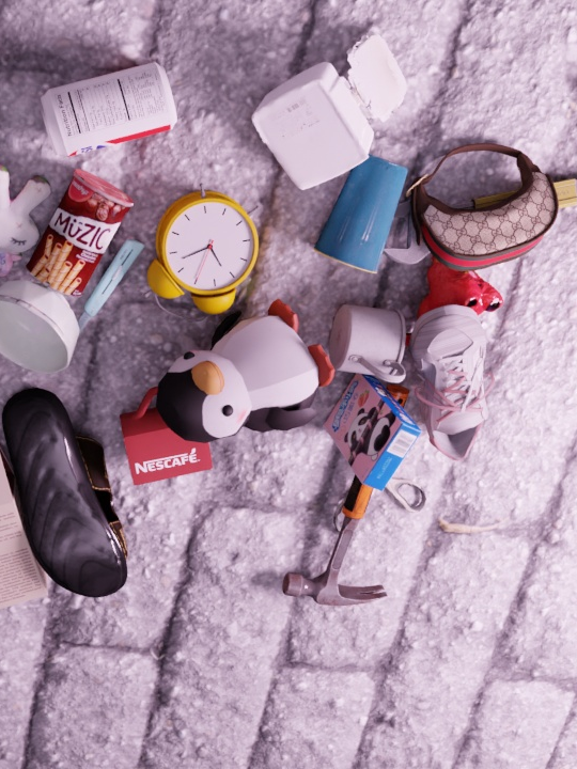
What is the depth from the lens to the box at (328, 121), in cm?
106.3
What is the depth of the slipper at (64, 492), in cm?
117.9
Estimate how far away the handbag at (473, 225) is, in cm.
112.2
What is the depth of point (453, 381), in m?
1.119
